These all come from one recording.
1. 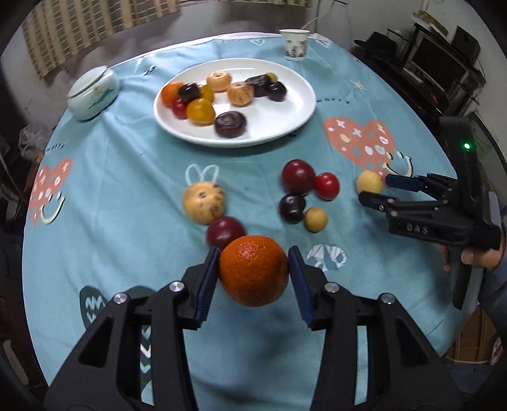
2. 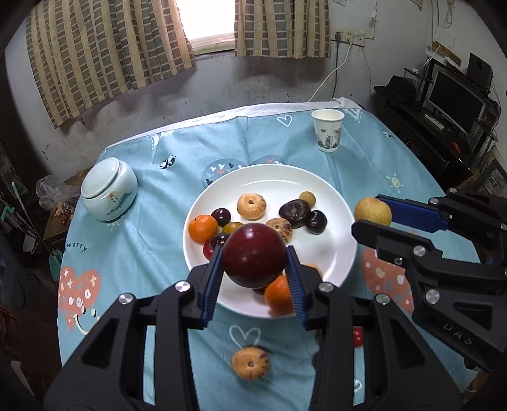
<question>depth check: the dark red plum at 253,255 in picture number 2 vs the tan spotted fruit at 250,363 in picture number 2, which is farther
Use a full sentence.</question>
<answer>Comparing the dark red plum at 253,255 in picture number 2 with the tan spotted fruit at 250,363 in picture number 2, the object at greater depth is the tan spotted fruit.</answer>
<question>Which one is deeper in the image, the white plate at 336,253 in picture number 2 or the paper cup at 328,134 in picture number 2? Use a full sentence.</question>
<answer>Looking at the paper cup at 328,134 in picture number 2 and the white plate at 336,253 in picture number 2, the one further back is the paper cup.</answer>
